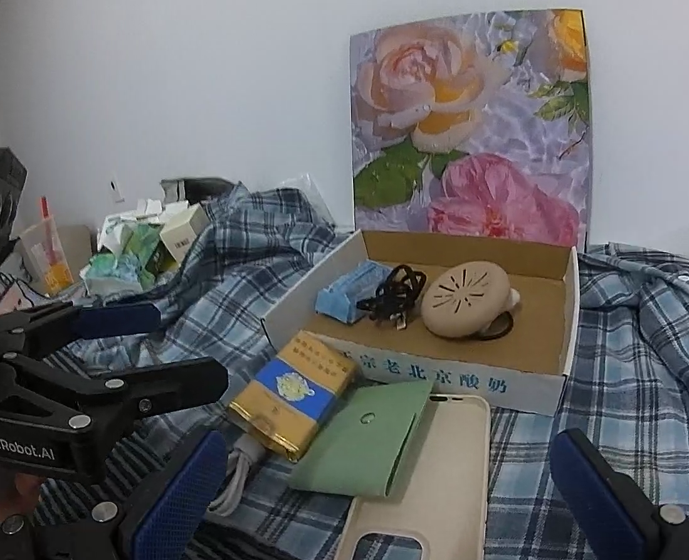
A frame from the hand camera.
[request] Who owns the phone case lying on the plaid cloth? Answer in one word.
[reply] Unknown
[request] How far from the camera would you say the spot at pixel (380, 184) is? [cm] Use a full sentence.
[reply] The distance from the camera to the spot at pixel (380, 184) is 48.0 cm.
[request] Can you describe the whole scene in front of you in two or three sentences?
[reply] A blue plaid cloth is spread out in front of a white wall, with a shallow cardboard box on it holding a blue packet, a bundled black cable and a round beige device. In front of the box are a gold and blue packet, a green pouch and a beige phone case, with black and blue gripper parts at the sides. A picture of roses stands behind the box, and to the left are a clutter of packaging and a cup with a red straw.
[request] Find which of the spot at pixel (470, 125) and the spot at pixel (168, 234) lies farther from the camera. Use a full sentence.
[reply] Comparing the spot at pixel (168, 234) and the spot at pixel (470, 125), the more distant object is the spot at pixel (168, 234).
[request] Assess if the beige phone case at pixel (419, 502) is at a larger distance from the camera than the spot at pixel (240, 381).
[reply] No
[request] The spot at pixel (527, 162) is how far from the camera? [cm] Use a full sentence.
[reply] The distance from the camera to the spot at pixel (527, 162) comes out to 36.6 cm.
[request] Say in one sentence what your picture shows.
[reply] Robot gripper jaws are over a plaid cloth holding a phone case, a green pouch, a gold and blue packet and an open cardboard box with a few items inside.
